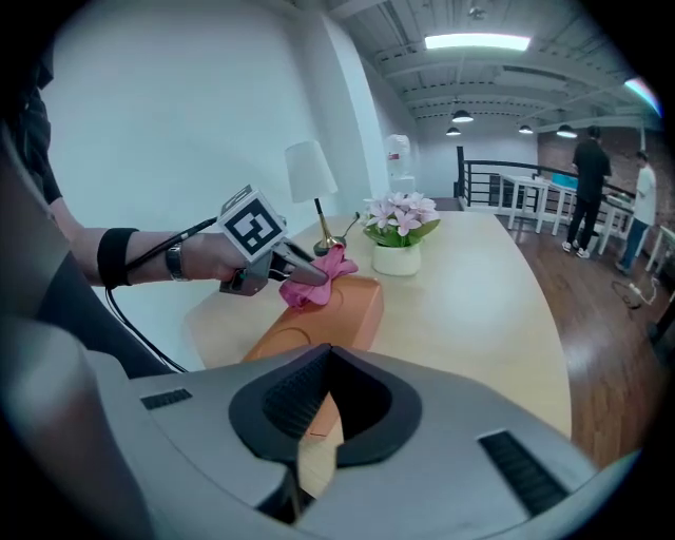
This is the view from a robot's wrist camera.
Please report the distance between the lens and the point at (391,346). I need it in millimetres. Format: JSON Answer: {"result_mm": 248}
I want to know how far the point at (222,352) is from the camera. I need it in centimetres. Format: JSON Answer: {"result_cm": 31.6}
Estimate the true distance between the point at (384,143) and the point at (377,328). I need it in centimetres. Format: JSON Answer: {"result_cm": 196.7}
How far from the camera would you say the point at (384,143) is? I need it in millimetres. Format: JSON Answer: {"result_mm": 1464}
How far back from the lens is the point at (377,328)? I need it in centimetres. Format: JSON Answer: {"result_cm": 27.9}
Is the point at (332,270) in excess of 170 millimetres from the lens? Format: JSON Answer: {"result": true}
